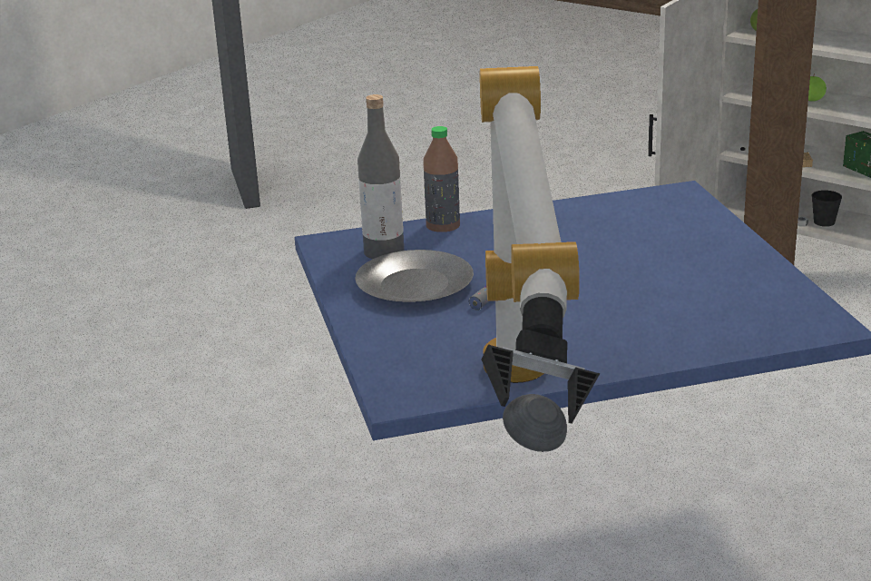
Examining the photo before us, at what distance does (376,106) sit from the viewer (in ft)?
7.966

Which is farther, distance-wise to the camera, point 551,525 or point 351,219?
point 351,219

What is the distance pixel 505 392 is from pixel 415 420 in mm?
422

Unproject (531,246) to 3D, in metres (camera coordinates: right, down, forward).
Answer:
(0.126, -0.058, 1.809)

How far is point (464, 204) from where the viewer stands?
4.331m

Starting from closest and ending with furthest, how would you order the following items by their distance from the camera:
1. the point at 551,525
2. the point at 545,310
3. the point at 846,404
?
the point at 545,310
the point at 551,525
the point at 846,404

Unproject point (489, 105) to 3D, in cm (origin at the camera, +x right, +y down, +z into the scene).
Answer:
(7.8, -26.5, 197.7)

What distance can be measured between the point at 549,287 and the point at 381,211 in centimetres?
78.1

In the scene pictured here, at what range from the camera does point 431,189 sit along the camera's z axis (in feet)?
8.544

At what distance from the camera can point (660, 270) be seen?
8.035ft

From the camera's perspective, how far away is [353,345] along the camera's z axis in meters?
2.249

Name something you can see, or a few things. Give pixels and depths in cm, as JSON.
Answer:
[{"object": "plate", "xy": [414, 275], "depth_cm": 246.3}, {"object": "battery", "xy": [479, 299], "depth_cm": 232.9}]

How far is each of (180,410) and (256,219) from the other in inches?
44.61

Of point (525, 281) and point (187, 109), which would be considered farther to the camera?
point (187, 109)

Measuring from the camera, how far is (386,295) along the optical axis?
238.5cm

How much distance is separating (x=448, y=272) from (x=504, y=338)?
372 millimetres

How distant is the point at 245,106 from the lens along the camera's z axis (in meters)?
4.224

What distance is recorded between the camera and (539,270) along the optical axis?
1.787 metres
